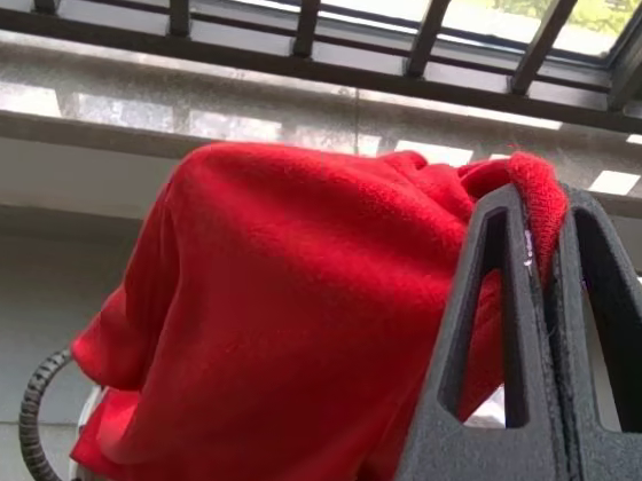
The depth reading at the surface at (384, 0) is 81 centimeters.
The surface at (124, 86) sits 84 centimeters from the camera.
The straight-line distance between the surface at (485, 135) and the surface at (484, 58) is 9 centimeters.
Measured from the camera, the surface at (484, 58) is 87 centimeters away.
